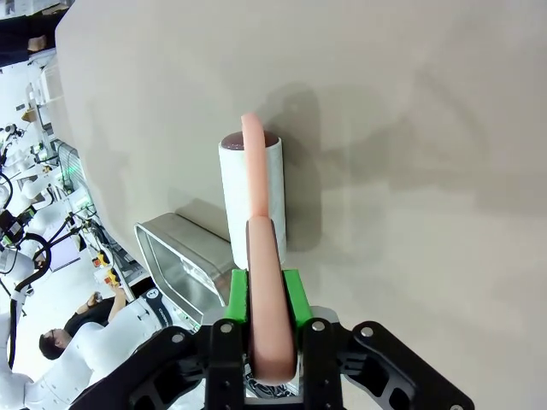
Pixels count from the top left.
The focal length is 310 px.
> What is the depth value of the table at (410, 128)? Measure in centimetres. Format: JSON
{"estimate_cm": 15.8}
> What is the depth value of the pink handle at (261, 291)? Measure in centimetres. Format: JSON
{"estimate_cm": 13.2}
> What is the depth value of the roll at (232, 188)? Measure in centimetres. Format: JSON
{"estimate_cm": 19.4}
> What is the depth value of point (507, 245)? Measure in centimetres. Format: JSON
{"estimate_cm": 14.2}
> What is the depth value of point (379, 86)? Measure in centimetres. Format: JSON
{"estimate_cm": 15.9}
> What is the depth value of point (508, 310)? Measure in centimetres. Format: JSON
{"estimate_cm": 15.3}
